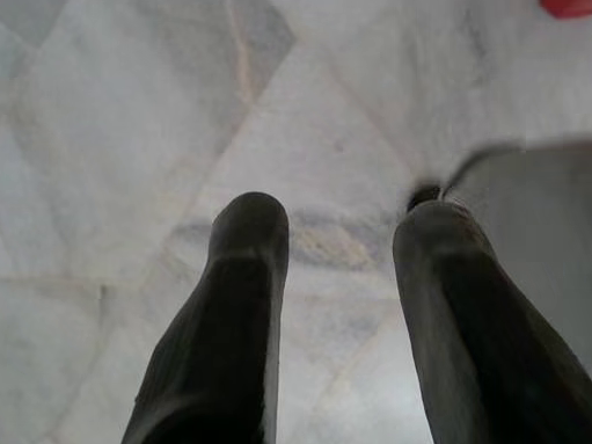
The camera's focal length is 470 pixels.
Would you say the point at [7, 406] or the point at [404, 39] is farther from the camera? Reply in plain English.

That's the point at [7, 406].

Compared with the point at [306, 190], is the point at [64, 307] closer to the camera? Return a boolean.

False

Let me know the depth of the point at [430, 151]. [mm] Reply in plain English.

Approximately 603 mm.

